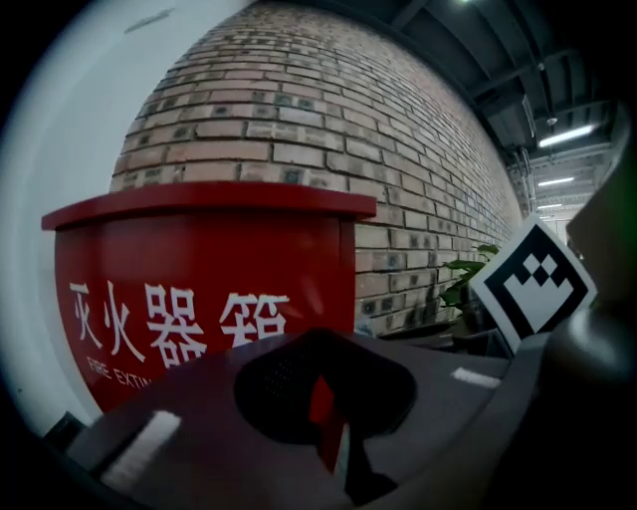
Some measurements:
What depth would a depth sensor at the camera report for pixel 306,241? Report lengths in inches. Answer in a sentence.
The depth of pixel 306,241 is 4.1 in.
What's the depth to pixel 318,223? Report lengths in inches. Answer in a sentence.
The distance between the lens and pixel 318,223 is 4.3 in.
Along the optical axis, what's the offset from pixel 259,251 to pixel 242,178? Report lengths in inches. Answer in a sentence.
Along the optical axis, pixel 242,178 is offset behind pixel 259,251 by 6.7 in.
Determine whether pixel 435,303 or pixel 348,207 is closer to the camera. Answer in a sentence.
Of pixel 435,303 and pixel 348,207, the one in front from the camera's view is pixel 348,207.
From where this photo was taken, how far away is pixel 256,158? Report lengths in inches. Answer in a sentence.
From where the picture was taken, pixel 256,158 is about 10.7 in away.
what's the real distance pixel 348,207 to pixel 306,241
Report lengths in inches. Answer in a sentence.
The distance separating pixel 348,207 and pixel 306,241 is roughly 1.5 in.
